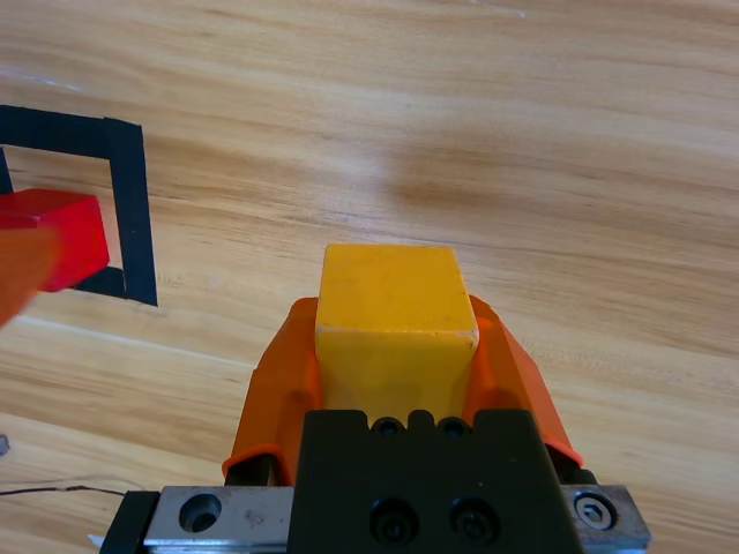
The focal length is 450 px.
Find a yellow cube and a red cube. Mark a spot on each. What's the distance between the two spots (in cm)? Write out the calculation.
Yellow cube: at (395, 304), depth ≈ 12.1 cm
Red cube: at (65, 237), depth ≈ 22.2 cm
Difference across the image ≈ 16.1 cm
Depth difference = 22.2 - 12.1 = 10.1 cm
Straight-line distance = √(difference across the image² + depth difference²) = √(16.1² + 10.1²) = 19.0 cm
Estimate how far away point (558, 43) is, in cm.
17.7
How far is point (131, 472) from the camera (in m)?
0.335
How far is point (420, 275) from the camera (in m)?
0.131
